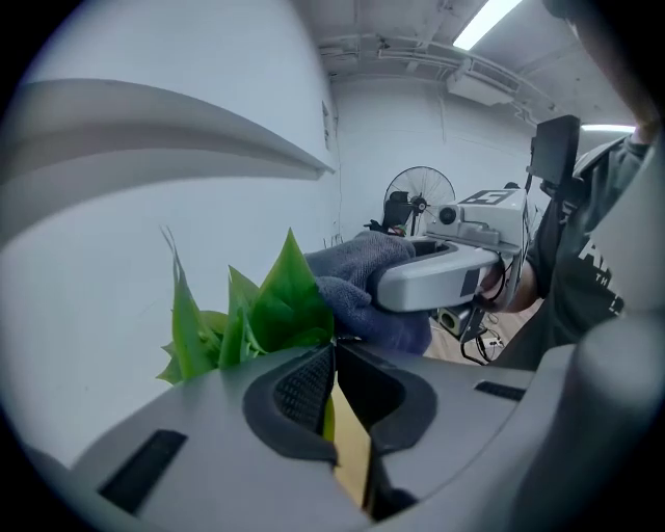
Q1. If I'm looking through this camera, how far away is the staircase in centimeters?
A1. I can't spot any staircase.

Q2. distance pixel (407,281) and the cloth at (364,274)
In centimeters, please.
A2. about 2.5 centimetres

